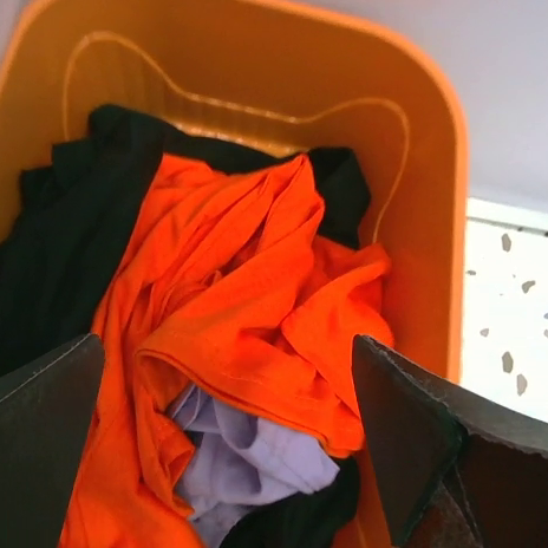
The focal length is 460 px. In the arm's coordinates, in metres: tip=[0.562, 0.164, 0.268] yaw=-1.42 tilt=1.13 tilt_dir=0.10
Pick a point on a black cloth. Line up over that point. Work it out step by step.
Black cloth: pixel (43, 282)
Where the gripper would land: (213, 362)
Offset right in the image ~ -0.091 m
Offset up in the image ~ 0.043 m
Image right, in the arm's axes = (cos(yaw), sin(yaw)) = (cos(-1.42), sin(-1.42)) = (0.150, -0.989)
Image up, in the arm's axes = (-sin(yaw), cos(yaw)) = (0.989, 0.150)
Move = offset right * image right + offset up * image up = -0.091 * (0.150, -0.989) + 0.043 * (0.989, 0.150) = (0.029, 0.096) m
Goal = tip + move = (0.562, 0.164) + (0.029, 0.096) = (0.591, 0.260) m
Length of the move = sqrt(0.029**2 + 0.096**2) = 0.100 m
Lined up already (within 0.02 m)? 0.100 >= 0.02, so no
